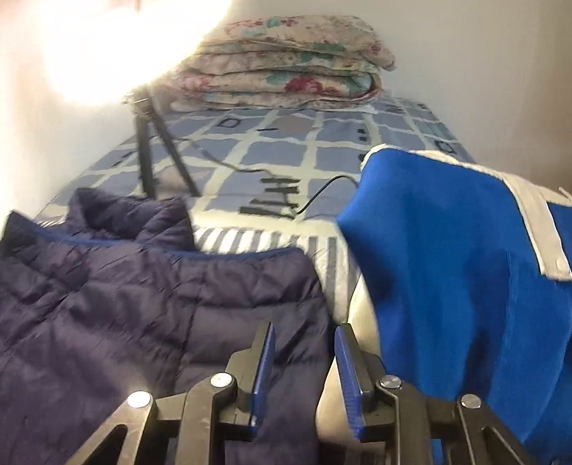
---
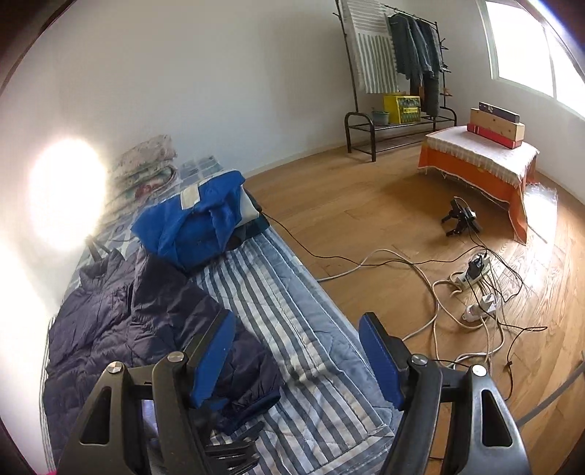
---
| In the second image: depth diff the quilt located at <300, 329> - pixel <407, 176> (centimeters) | -94.0 |
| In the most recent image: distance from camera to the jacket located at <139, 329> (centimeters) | 35.4 |
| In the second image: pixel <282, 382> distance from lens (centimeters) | 29.0 |
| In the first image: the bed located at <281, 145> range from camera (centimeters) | 56.6 |
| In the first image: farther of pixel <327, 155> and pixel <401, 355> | pixel <327, 155> |
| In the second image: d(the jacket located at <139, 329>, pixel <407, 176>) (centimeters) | 156.8 |
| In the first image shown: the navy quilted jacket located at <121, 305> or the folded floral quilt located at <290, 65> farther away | folded floral quilt |
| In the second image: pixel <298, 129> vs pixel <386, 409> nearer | pixel <386, 409> |
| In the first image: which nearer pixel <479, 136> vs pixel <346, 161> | pixel <346, 161> |
